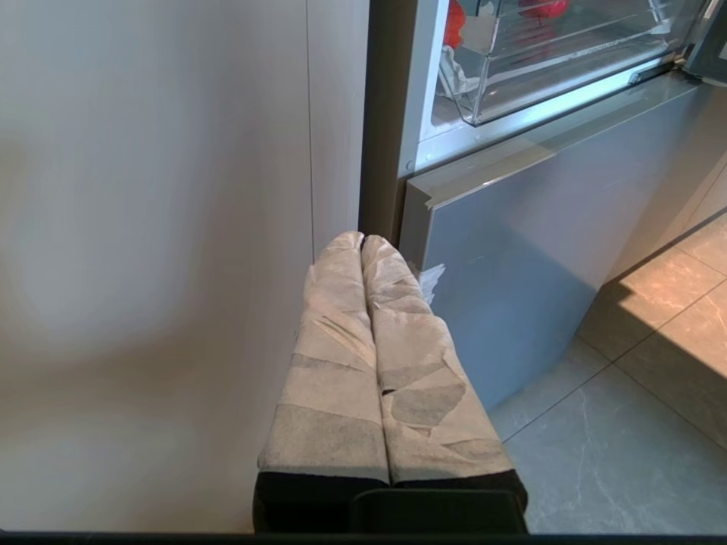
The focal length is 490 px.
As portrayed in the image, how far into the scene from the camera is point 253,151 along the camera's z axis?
1.537 feet

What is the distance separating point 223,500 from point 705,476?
1.093 m

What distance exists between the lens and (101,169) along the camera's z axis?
38.3 cm

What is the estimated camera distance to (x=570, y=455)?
4.019 ft

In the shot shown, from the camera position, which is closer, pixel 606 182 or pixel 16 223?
pixel 16 223

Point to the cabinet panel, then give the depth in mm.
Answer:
[59, 265], 408 mm

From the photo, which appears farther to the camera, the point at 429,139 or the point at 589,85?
the point at 589,85

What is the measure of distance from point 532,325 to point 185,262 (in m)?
0.756

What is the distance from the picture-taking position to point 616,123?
718 millimetres

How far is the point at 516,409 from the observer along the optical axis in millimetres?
1296

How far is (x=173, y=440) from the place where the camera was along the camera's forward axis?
0.667m

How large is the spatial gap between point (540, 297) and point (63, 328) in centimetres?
79.6

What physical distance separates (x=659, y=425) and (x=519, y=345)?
1.720 feet

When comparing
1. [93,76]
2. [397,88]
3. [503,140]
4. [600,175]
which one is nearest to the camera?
[93,76]

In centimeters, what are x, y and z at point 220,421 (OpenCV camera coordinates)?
(-21.3, 22.0, 71.3)

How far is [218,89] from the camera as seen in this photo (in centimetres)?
40.8

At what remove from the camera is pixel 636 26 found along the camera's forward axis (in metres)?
0.799

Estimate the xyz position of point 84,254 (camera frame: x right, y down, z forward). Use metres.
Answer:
(-0.248, -0.016, 0.417)
